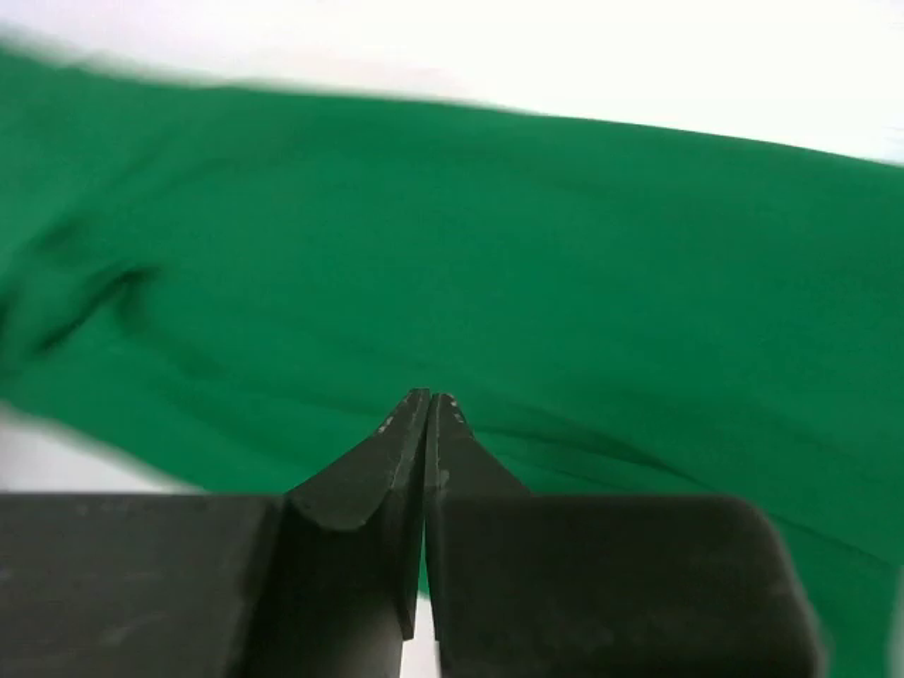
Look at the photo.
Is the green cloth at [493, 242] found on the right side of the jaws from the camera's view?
yes
